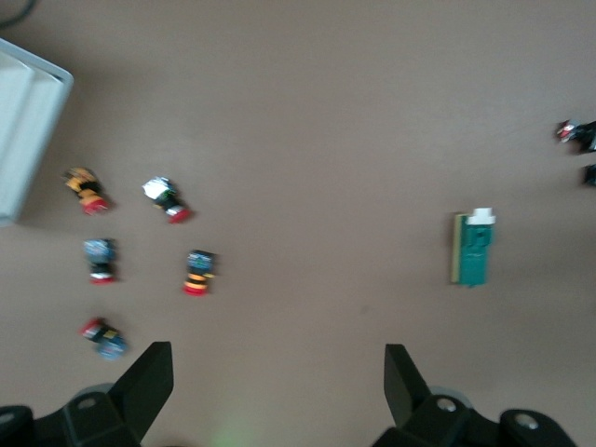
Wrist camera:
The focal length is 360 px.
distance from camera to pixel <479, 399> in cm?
67.3 cm
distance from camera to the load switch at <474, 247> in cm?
60.2 cm
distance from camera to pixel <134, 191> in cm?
62.9 cm
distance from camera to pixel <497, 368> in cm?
66.6 cm
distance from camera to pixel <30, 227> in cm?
63.9 cm
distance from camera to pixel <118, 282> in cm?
64.9 cm
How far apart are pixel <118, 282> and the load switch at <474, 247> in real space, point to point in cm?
62.6 cm
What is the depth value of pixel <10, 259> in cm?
64.6 cm
